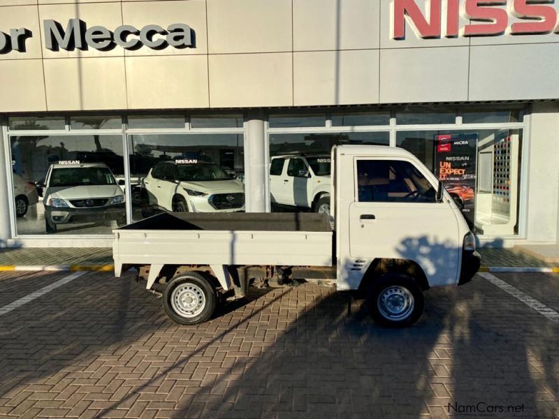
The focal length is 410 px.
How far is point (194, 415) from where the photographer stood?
3.37 meters

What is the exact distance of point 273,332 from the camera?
16.4 feet

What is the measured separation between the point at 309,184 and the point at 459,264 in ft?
17.2

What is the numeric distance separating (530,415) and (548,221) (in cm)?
742

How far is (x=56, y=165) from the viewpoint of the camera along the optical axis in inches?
398

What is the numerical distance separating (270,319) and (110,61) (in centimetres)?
661

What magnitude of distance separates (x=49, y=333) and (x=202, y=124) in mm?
6036

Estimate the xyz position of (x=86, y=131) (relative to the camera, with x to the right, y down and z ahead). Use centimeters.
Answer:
(-468, -189, 994)

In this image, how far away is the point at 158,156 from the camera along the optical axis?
996cm

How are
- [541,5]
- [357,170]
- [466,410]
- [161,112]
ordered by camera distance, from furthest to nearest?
[161,112] > [541,5] > [357,170] > [466,410]

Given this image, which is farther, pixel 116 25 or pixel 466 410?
pixel 116 25

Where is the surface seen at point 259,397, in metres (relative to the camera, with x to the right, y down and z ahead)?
(-0.18, 1.66, 3.63)

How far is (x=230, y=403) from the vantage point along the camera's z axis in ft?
11.6

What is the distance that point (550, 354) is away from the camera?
4.37m

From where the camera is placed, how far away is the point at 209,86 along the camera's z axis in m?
8.63

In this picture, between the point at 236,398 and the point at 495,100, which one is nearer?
the point at 236,398

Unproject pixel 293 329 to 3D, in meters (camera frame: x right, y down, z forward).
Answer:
(0.17, 1.49, 5.09)

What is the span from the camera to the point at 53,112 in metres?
9.43

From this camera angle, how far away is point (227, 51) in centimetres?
854

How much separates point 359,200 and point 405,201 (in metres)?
0.55

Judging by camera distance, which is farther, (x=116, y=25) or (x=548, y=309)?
(x=116, y=25)

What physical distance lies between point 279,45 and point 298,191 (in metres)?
3.30

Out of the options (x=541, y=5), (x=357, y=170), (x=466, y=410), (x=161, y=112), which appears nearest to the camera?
(x=466, y=410)
